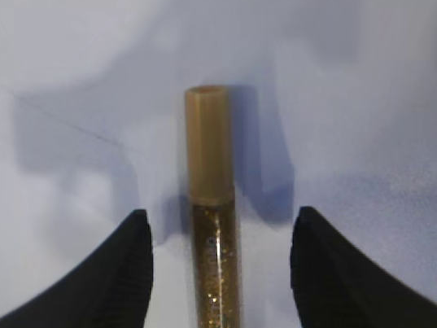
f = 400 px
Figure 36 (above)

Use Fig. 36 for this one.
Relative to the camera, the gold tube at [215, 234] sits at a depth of 12cm.
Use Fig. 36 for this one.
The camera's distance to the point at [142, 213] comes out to 11cm.
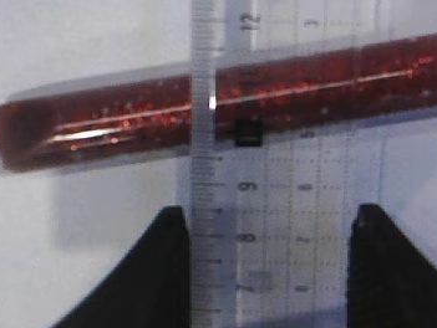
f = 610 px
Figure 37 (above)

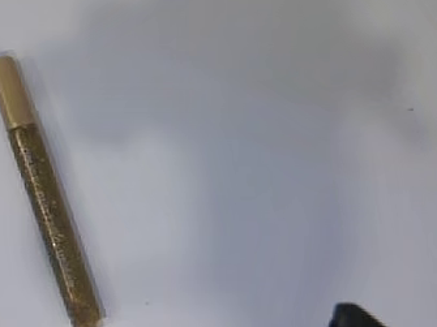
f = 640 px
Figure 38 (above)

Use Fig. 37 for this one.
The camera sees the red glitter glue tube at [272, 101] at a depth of 11cm.
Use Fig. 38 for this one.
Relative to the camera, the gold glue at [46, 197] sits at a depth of 28cm.
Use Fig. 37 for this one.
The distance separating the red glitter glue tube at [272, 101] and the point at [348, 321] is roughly 4cm.
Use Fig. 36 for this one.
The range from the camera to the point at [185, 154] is 12cm.
